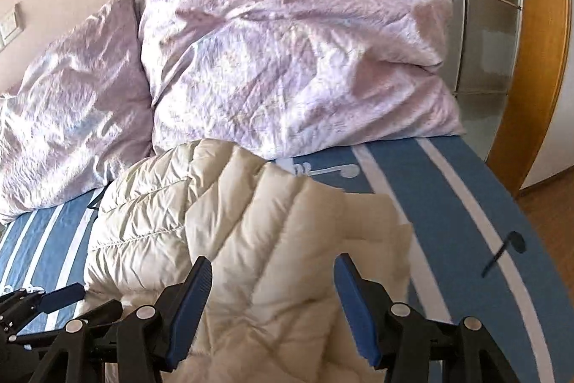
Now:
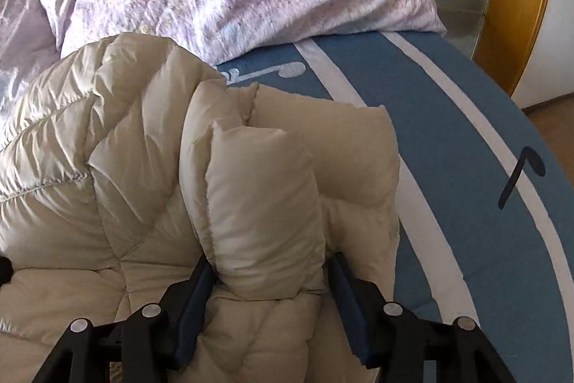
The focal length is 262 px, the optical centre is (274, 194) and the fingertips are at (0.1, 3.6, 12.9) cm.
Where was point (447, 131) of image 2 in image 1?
[451, 222]
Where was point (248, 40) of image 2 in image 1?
[320, 143]
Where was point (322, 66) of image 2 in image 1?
[371, 168]
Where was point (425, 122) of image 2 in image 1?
[436, 215]
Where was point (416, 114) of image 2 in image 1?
[431, 209]
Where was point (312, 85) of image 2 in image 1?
[362, 184]
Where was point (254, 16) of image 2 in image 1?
[326, 124]
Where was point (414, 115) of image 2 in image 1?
[430, 210]
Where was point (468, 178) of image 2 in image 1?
[461, 256]
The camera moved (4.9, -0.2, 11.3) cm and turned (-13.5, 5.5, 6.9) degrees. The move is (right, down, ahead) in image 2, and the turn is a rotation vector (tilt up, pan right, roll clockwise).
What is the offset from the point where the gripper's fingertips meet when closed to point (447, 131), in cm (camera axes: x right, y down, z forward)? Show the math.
Match in image 1: (451, 222)
Lens distortion: too large to triangulate
Estimated depth: about 19.9 cm
Right of the camera: about 16.0 cm
Down from the camera: about -5.8 cm
Offset = (right, down, depth) - fingertips = (16.0, -5.8, 19.9) - (0.1, 3.6, 12.9) = (15.9, -9.4, 7.0) cm
Between the fingers? no
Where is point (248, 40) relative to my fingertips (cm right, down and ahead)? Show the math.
Match in image 1: (320, 143)
Lens distortion: too large to triangulate
Estimated depth: about 26.8 cm
Right of the camera: about -3.1 cm
Down from the camera: about -18.0 cm
Offset = (right, down, depth) - fingertips = (-3.1, -18.0, 26.8) - (0.1, 3.6, 12.9) = (-3.2, -21.6, 13.9) cm
Between the fingers? no
